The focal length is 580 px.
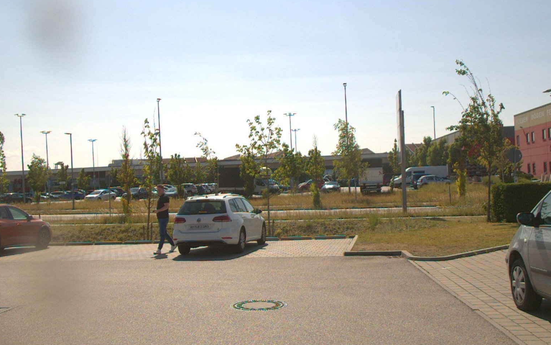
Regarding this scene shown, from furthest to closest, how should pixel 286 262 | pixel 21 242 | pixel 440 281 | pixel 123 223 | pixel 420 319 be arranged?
pixel 123 223
pixel 21 242
pixel 286 262
pixel 440 281
pixel 420 319

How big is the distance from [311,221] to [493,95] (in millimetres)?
9390

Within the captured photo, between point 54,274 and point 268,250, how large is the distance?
5.61 metres

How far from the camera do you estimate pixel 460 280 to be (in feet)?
31.1

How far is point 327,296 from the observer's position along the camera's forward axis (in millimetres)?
8321

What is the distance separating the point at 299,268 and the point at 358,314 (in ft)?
14.0

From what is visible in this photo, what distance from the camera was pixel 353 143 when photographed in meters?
52.3

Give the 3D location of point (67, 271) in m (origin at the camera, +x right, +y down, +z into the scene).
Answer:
(-4.37, 1.98, 12.08)

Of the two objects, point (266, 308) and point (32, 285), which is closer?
point (266, 308)

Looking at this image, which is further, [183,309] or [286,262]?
[286,262]

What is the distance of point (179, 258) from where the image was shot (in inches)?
551

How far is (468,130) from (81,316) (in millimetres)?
18217

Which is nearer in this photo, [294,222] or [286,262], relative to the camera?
[286,262]

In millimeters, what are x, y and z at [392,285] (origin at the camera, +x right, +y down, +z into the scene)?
(1791, 1654, 8920)

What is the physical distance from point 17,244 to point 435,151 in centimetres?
6447

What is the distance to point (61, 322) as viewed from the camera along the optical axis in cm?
678

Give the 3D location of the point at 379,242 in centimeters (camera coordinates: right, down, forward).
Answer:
(276, 177, 1543)

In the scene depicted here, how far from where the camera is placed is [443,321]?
6545mm

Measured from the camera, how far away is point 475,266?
10801mm

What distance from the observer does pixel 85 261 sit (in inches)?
563

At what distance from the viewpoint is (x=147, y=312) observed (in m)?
7.36

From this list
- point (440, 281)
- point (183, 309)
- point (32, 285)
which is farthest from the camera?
point (32, 285)

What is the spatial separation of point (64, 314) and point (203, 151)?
47.2m
